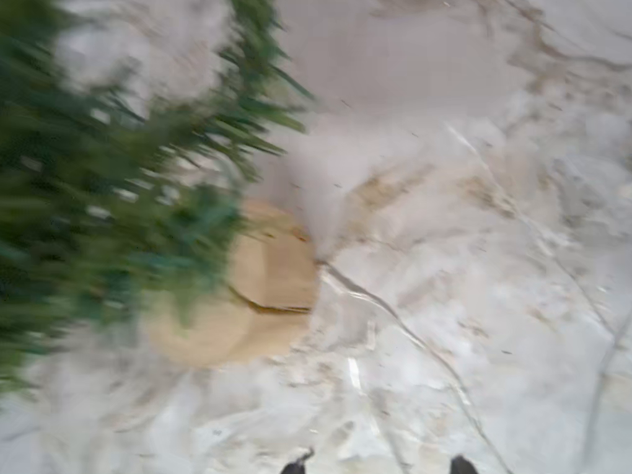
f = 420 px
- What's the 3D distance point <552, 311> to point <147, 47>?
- 36 cm
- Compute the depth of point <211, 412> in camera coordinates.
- 29 cm
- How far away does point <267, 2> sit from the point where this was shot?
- 14 cm
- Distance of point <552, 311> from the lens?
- 19 cm
